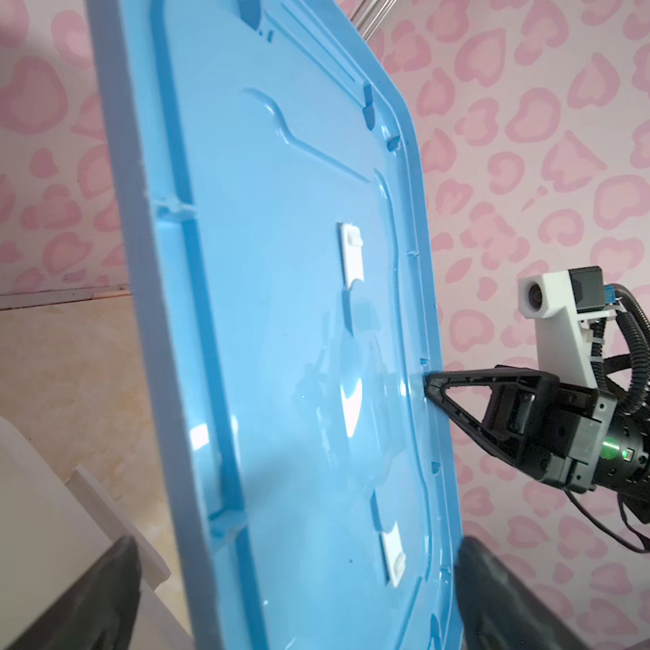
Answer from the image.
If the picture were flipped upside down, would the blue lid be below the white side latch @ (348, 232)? yes
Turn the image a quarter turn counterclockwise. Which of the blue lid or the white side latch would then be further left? the blue lid
